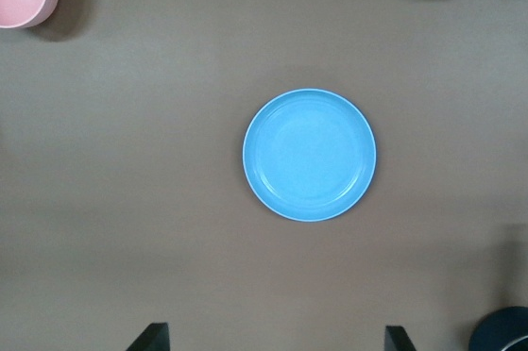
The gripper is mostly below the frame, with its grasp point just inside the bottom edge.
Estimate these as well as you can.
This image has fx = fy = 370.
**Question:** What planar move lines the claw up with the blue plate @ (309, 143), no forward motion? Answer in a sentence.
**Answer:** Slide 0.022 metres right and 0.101 metres up.

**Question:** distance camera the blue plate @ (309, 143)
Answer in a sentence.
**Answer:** The depth is 0.553 metres.

